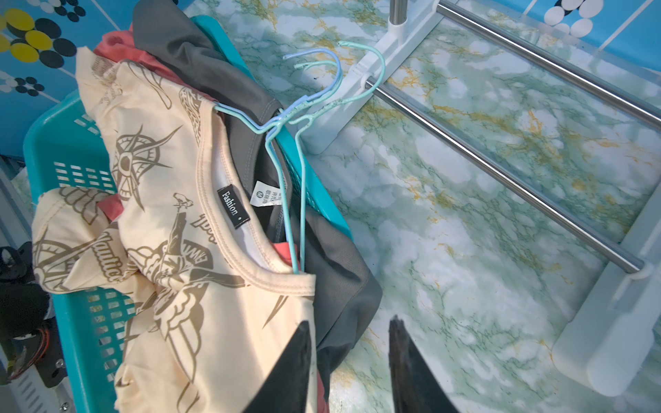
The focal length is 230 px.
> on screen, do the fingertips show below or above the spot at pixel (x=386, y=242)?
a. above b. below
b. below
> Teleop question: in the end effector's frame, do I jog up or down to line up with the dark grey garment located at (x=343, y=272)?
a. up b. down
b. down
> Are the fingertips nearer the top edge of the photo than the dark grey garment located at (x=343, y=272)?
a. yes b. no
b. no
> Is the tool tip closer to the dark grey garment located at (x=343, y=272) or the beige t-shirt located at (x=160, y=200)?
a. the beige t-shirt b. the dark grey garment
b. the dark grey garment
